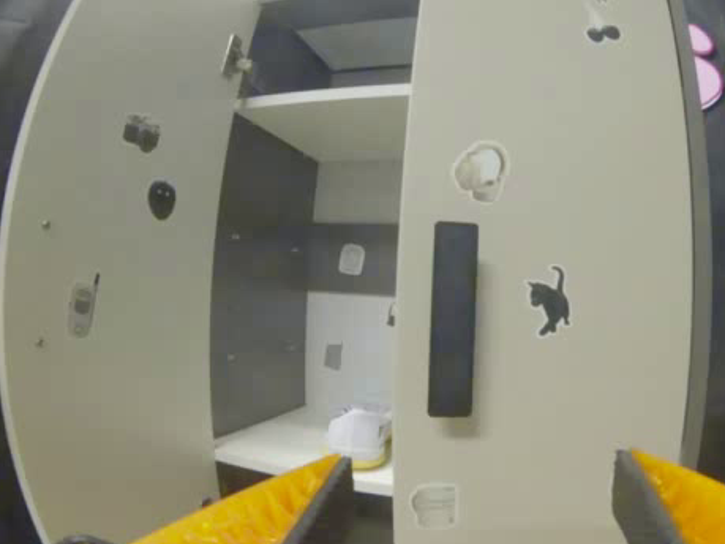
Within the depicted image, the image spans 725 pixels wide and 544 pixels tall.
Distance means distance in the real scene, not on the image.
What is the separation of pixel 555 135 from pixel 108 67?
38.4cm

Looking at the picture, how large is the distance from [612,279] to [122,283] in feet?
1.35

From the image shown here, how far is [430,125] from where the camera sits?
348mm

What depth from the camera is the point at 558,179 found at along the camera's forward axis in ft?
1.14

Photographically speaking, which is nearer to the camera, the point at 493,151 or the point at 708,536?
the point at 708,536

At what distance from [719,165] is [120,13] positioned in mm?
967

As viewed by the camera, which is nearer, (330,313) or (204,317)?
(204,317)

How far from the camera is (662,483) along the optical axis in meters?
0.11

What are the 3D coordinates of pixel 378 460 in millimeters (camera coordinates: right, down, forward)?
(8, 222, 492)

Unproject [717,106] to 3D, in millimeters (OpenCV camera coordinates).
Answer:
(670, -368, 745)

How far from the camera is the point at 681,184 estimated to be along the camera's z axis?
1.147 feet

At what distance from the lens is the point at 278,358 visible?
70.8 centimetres

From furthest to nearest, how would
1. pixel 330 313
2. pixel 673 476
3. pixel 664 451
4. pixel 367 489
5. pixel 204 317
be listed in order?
pixel 330 313
pixel 204 317
pixel 367 489
pixel 664 451
pixel 673 476

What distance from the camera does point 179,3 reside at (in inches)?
16.73

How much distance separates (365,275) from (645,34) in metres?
0.54

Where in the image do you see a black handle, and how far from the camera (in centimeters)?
[452,317], 32.5 centimeters

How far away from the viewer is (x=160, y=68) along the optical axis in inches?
16.82

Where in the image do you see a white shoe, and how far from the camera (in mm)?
(362, 435), 493 mm

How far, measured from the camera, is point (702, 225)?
1.151ft
